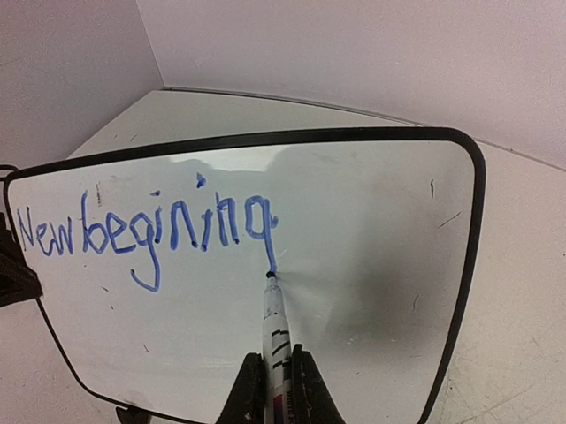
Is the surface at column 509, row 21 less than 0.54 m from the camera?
yes

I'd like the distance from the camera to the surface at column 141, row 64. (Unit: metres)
That's 0.698 m.

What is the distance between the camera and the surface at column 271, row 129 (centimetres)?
Approximately 50.1 cm.

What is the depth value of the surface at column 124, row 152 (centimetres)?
14.7 cm.

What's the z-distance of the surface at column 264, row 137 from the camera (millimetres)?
The surface at column 264, row 137 sits about 136 mm away.

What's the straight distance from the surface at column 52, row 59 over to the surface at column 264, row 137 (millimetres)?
Approximately 663 mm.

